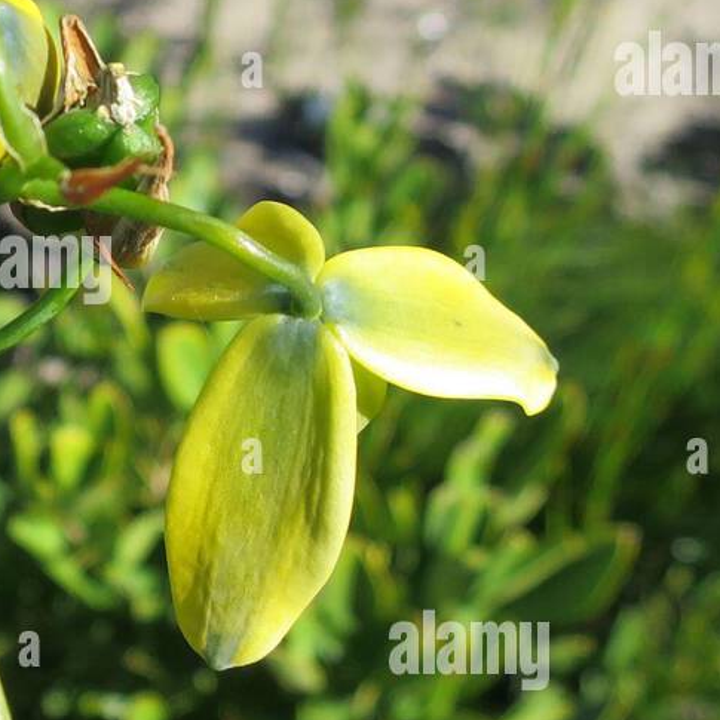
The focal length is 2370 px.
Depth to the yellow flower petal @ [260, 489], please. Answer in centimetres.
11.6
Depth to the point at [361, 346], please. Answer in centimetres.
11.6
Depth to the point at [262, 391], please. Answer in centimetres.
11.6
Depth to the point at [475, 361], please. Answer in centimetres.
11.5
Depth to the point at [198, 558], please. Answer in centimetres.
11.7
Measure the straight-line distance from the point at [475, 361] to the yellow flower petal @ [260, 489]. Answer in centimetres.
1.2
